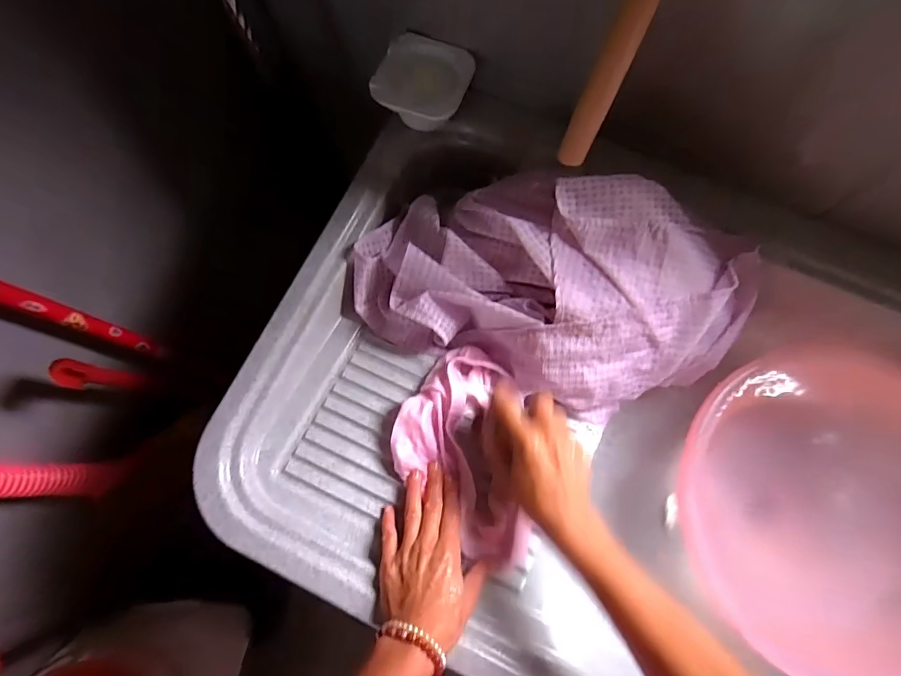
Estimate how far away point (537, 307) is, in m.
0.422
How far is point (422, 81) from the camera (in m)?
0.480
